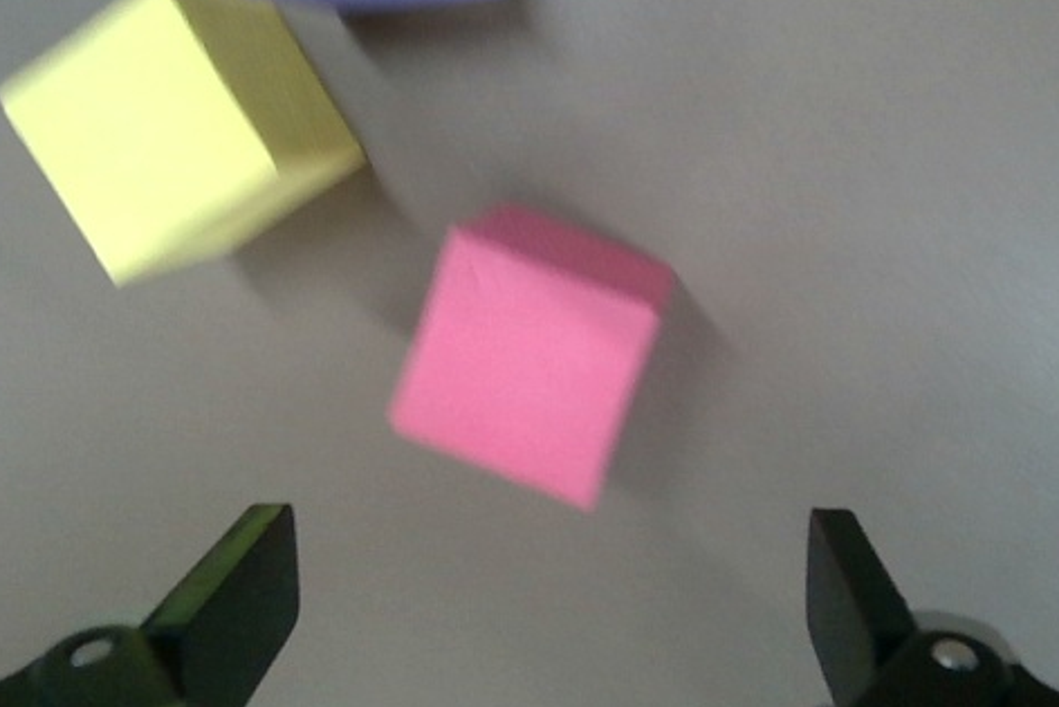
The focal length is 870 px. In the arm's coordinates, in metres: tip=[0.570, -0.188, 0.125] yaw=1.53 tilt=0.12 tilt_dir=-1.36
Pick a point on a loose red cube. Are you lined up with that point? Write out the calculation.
Loose red cube: pixel (535, 355)
Where the gripper would land: (599, 426)
Gap right in the picture ≈ -0.017 m
Gap up in the picture ≈ 0.019 m
Picture right, in the arm's axes = (cos(yaw), sin(yaw)) = (cos(1.53), sin(1.53)) = (0.041, 0.999)
Picture up, in the arm's axes = (-sin(yaw), cos(yaw)) = (-0.999, 0.041)
Move = gap right × picture right + gap up × picture up = -0.017 × (0.041, 0.999) + 0.019 × (-0.999, 0.041) = (-0.020, -0.016) m
Target = tip + move = (0.570, -0.188) + (-0.020, -0.016) = (0.550, -0.204) m
Length of the move = √((-0.020)² + (-0.016)²) = 0.026 m
Lined up (within 0.02 m)? 0.026 ≥ 0.02, so no
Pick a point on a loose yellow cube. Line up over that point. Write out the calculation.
Loose yellow cube: pixel (176, 124)
Where the gripper would land: (599, 426)
Gap right in the picture ≈ -0.114 m
Gap up in the picture ≈ 0.083 m
Picture right, in the arm's axes = (cos(yaw), sin(yaw)) = (cos(1.53), sin(1.53)) = (0.041, 0.999)
Picture up, in the arm's axes = (-sin(yaw), cos(yaw)) = (-0.999, 0.041)
Move = gap right × picture right + gap up × picture up = -0.114 × (0.041, 0.999) + 0.083 × (-0.999, 0.041) = (-0.088, -0.110) m
Target = tip + move = (0.570, -0.188) + (-0.088, -0.110) = (0.482, -0.298) m
Length of the move = √((-0.088)² + (-0.110)²) = 0.141 m
Already lined up (within 0.02 m)? 0.141 ≥ 0.02, so no
